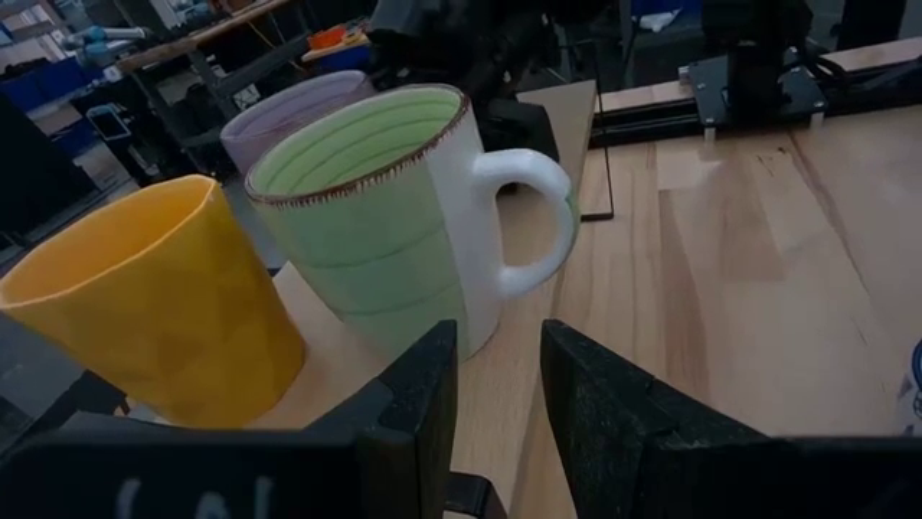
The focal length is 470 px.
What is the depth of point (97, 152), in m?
3.649
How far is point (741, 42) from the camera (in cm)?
49.5
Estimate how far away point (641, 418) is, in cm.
6.3
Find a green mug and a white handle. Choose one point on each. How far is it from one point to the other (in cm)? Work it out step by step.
Green mug: pixel (372, 188), depth ≈ 13.9 cm
White handle: pixel (507, 166), depth ≈ 16.0 cm
Gap in the image plane ≈ 4.4 cm
Depth gap = 16.0 − 13.9 = 2.1 cm
Distance = √(gap in the image plane² + depth gap²) = √(4.4² + 2.1²) = 4.9 cm
